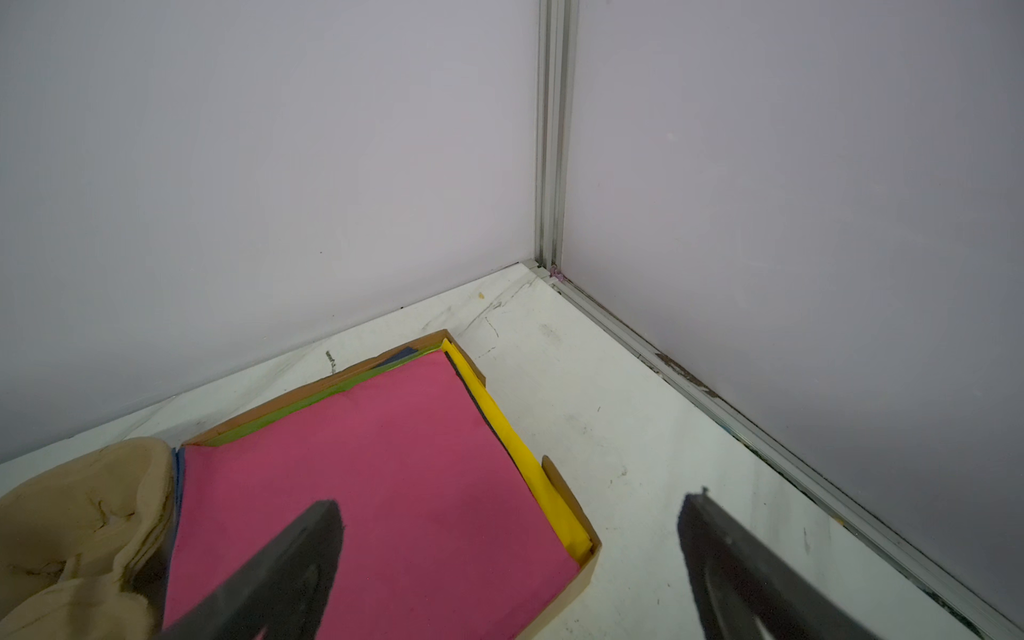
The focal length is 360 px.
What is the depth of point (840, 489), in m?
0.315
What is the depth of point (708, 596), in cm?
8.3
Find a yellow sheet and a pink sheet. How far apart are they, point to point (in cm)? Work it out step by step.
Yellow sheet: pixel (570, 532), depth ≈ 21.5 cm
Pink sheet: pixel (453, 565), depth ≈ 19.9 cm
Gap in the image plane ≈ 6.8 cm
Depth gap = 21.5 − 19.9 = 1.6 cm
Total distance = √(gap in the image plane² + depth gap²) = √(6.8² + 1.6²) = 7.0 cm
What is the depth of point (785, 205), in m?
0.280
